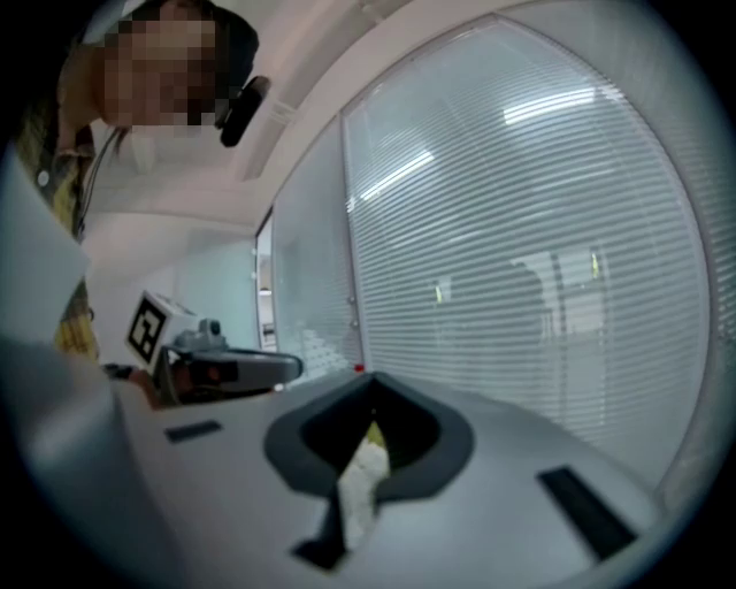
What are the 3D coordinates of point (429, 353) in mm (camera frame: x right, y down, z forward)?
(175, 185, 482)

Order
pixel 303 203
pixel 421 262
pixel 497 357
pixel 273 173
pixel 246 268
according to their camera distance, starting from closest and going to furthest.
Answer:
pixel 497 357, pixel 421 262, pixel 303 203, pixel 273 173, pixel 246 268

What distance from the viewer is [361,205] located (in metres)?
0.692

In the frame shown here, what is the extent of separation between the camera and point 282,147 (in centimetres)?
165.8

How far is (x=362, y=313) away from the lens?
679 mm

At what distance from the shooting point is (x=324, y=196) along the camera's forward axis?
2.950ft

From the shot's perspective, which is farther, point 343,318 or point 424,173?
point 343,318

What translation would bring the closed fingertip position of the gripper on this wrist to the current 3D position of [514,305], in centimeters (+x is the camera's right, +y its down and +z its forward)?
(34.0, -2.0, 22.6)

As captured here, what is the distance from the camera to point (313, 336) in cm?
94.0

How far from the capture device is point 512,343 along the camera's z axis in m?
0.332

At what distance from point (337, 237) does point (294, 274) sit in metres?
0.517

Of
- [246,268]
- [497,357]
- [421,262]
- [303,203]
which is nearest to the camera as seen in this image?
[497,357]

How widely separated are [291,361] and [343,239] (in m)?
0.685

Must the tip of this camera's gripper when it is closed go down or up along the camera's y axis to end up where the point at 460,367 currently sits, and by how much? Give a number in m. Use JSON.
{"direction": "down", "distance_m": 0.153}

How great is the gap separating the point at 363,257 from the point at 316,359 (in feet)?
2.078

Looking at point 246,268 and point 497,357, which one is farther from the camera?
point 246,268

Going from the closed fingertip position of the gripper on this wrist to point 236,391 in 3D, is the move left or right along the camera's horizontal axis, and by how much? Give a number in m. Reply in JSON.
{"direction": "left", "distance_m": 0.111}

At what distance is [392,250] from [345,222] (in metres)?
0.309

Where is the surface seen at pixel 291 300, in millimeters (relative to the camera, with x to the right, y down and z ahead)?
(-559, 69, 1169)

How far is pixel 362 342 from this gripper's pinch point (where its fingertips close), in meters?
0.582

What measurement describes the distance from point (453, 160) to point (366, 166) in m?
0.409

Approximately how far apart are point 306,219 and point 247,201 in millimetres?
2231

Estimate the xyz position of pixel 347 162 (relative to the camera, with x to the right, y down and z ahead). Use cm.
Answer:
(-11.5, -66.3, 77.4)

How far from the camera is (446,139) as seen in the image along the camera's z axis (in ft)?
1.401

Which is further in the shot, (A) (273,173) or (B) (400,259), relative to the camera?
(A) (273,173)

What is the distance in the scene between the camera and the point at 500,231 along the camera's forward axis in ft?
1.157

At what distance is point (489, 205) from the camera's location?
0.367 m
